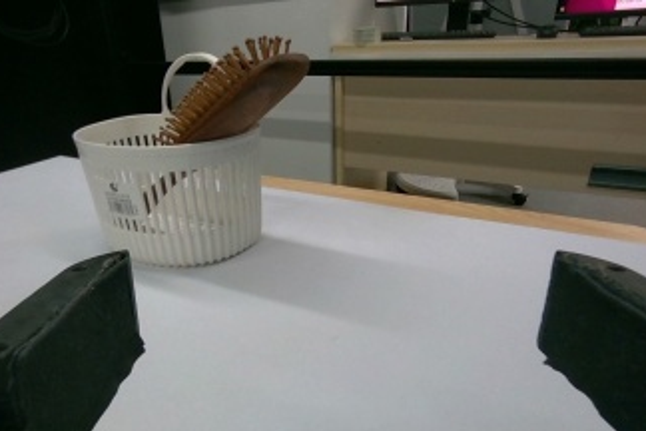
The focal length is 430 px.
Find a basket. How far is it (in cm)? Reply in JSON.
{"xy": [176, 192], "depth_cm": 31.8}
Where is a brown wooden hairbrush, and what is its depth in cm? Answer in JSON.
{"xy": [244, 84], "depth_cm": 27.5}
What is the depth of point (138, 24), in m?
1.461
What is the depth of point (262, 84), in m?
0.277
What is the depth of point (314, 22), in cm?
140.3
